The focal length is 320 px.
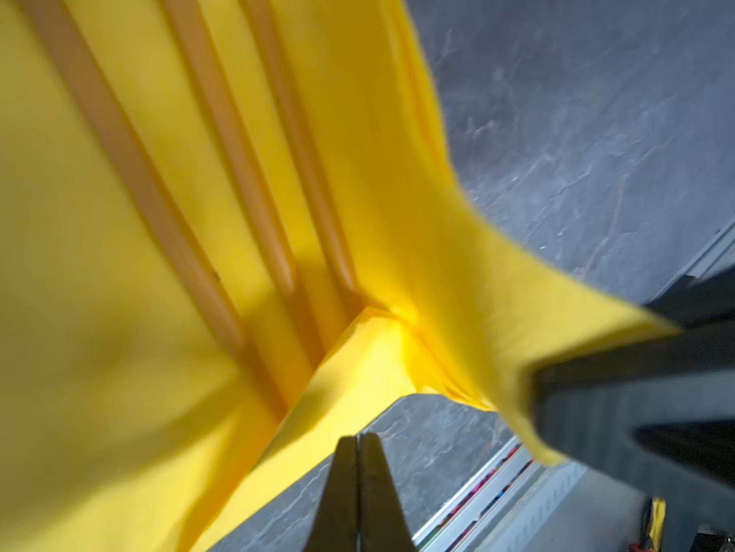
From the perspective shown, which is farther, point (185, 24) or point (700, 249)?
point (700, 249)

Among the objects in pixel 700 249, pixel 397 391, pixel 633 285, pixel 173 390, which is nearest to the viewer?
pixel 173 390

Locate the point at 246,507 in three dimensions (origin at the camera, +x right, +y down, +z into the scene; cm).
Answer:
(-4.7, 8.4, 12.1)

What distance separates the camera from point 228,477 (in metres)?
0.114

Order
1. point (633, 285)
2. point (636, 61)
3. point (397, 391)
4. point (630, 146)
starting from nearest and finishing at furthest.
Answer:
point (397, 391) → point (636, 61) → point (630, 146) → point (633, 285)

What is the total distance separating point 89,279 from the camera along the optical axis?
0.079 m

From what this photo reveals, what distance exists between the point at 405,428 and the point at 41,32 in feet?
0.593

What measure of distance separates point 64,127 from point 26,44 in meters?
0.015

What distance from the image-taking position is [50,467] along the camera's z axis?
8.3cm

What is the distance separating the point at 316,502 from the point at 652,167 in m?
0.317

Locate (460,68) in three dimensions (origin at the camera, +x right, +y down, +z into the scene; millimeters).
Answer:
(38, -79, 131)

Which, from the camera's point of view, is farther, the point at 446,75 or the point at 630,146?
the point at 630,146

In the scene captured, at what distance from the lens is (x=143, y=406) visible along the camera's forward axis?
0.304ft

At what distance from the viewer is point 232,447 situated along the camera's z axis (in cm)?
11.2

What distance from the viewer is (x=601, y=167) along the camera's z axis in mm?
212

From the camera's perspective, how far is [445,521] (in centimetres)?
20.7

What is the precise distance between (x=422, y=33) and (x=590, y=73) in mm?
122

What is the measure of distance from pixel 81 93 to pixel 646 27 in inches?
11.43

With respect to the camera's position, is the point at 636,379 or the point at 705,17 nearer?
the point at 636,379

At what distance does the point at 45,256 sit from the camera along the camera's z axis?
0.073 m

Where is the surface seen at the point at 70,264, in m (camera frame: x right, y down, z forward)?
(-0.075, -0.003, 0.076)

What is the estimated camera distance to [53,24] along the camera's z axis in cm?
6.5

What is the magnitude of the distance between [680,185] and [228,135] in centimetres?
37.6
